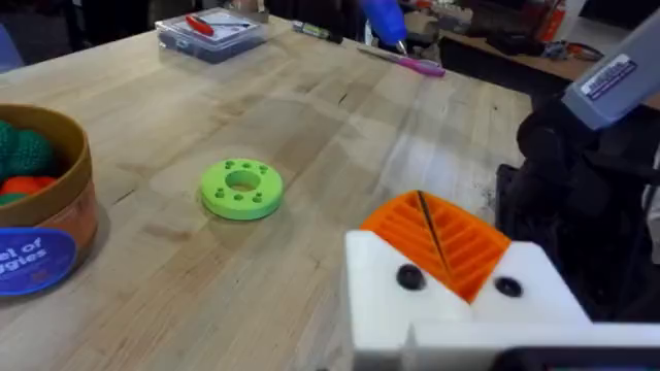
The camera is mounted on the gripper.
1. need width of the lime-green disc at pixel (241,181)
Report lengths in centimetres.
8.3 centimetres.
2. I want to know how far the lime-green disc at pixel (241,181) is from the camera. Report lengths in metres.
0.425 metres.
